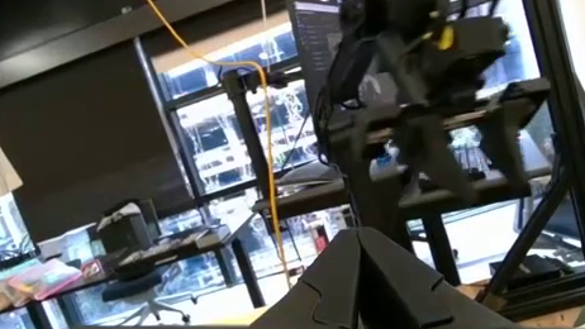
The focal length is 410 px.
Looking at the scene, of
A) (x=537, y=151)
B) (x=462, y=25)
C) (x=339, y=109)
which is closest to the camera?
(x=462, y=25)

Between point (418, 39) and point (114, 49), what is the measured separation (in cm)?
350.2

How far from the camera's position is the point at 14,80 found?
3492 mm

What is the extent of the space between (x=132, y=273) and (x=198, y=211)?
4.065 feet

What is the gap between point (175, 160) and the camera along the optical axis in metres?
3.48

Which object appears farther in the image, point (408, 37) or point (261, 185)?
point (261, 185)

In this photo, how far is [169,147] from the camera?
3.48 m

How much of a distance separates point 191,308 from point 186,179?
108.7 centimetres

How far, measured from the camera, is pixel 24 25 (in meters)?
3.44

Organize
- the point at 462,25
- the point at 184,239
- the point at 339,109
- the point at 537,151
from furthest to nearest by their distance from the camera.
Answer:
1. the point at 184,239
2. the point at 537,151
3. the point at 339,109
4. the point at 462,25

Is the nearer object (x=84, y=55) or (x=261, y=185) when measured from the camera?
(x=261, y=185)

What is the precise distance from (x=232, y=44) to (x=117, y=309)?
7.729 feet

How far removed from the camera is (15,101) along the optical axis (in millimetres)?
3531

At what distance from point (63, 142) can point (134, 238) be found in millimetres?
1431

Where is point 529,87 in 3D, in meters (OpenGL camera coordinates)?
(0.217, 0.070, -0.365)

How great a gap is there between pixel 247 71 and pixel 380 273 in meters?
1.22

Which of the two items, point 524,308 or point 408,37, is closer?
point 408,37

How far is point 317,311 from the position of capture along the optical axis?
0.06 metres

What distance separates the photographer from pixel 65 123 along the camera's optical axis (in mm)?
3517

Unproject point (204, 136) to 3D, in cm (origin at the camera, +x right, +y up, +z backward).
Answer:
(-74.7, 23.9, -354.7)

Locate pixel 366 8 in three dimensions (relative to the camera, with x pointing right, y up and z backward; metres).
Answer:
(0.076, 0.160, -0.423)

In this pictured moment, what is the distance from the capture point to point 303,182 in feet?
4.03

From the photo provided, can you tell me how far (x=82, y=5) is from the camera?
3387 millimetres
